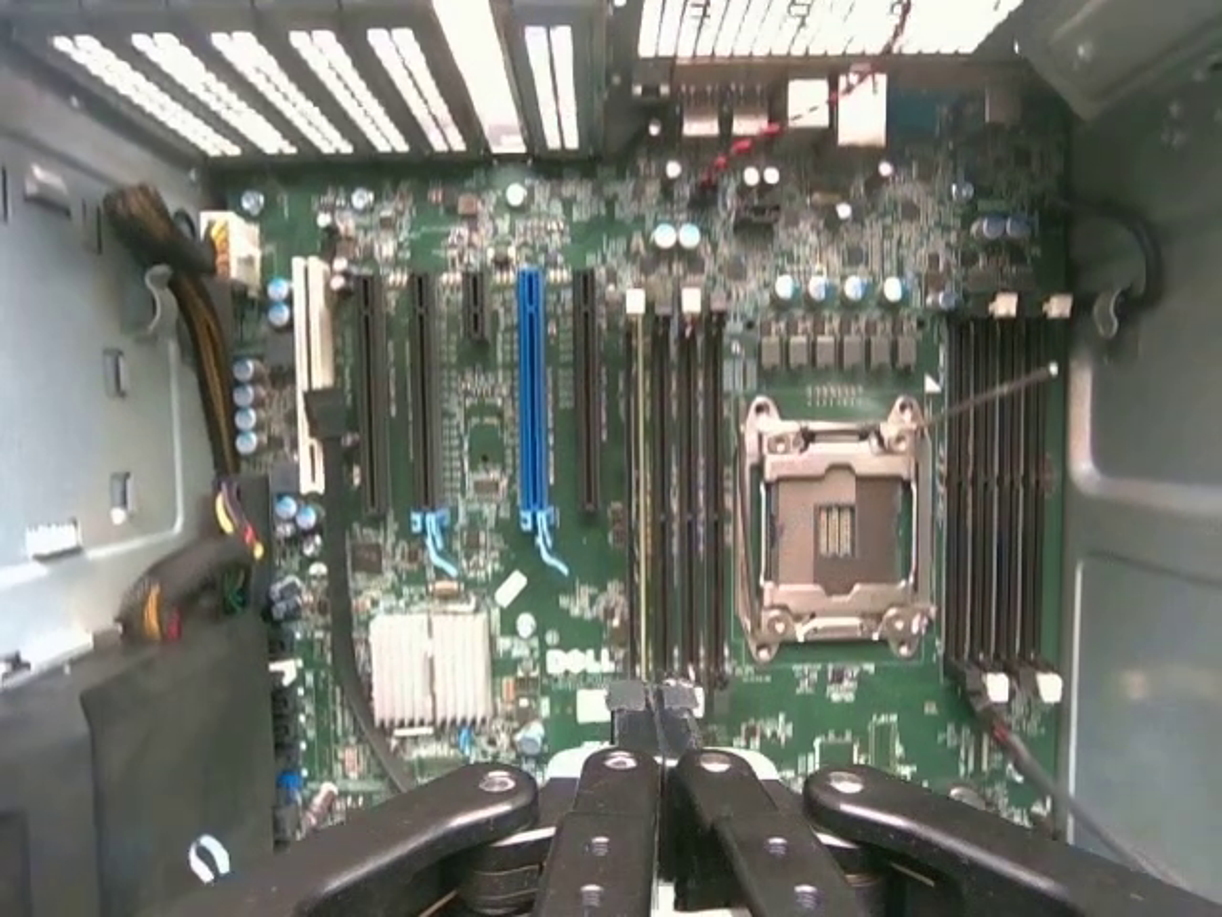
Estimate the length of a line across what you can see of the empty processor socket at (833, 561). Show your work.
Real size ≈ 8.5 cm
Edges: (832, 422), (835, 641)
Size in pixels = √((835 − 832)² + (641 − 422)²) = 219 px
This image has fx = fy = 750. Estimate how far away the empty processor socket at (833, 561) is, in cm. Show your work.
Distance from the camera = focal length × real size / size in pixels = 750 × 8.5 / 219 = 29.1 cm
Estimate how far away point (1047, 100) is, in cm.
27.8
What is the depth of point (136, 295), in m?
0.242
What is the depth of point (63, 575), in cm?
20.6
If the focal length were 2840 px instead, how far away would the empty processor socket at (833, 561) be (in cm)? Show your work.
Distance from the camera = focal length × real size / size in pixels = 2840 × 8.5 / 219 = 110.2 cm
